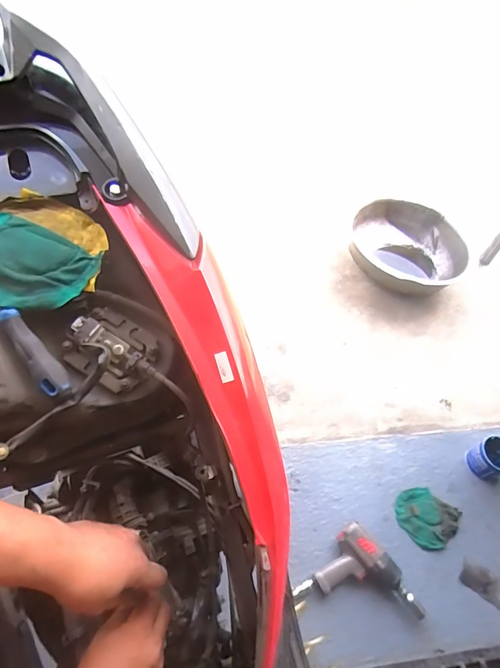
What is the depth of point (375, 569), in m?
0.921
